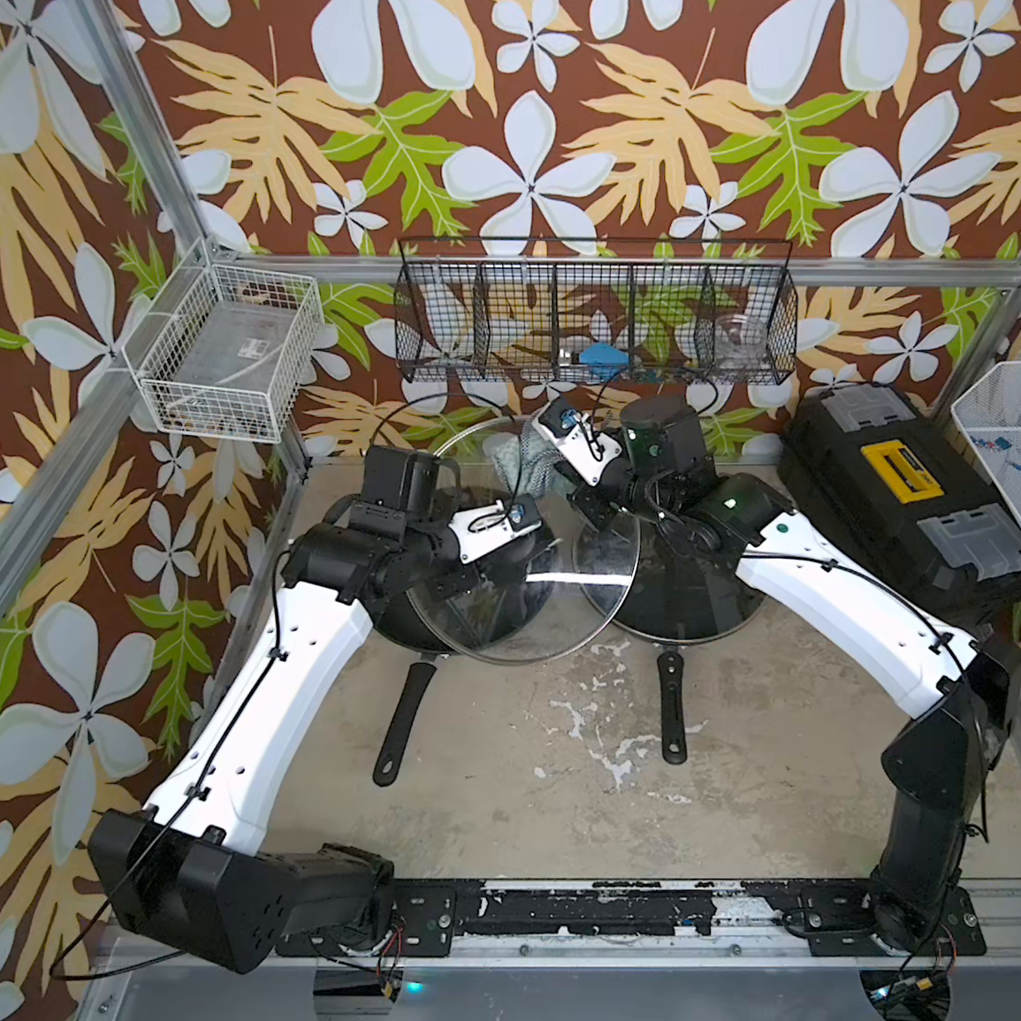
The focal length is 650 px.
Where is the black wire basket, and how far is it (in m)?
(681, 311), 0.989 m
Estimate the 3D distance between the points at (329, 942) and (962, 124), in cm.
125.2
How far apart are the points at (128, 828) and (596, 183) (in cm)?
85.9
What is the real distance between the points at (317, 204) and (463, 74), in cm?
27.2
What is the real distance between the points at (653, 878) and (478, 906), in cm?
21.3
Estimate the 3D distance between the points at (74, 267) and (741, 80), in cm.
79.0
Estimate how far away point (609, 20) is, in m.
0.73
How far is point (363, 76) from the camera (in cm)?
77.6
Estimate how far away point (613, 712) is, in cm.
92.3
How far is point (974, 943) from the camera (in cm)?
73.9
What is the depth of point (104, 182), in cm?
75.5
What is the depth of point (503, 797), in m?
0.84
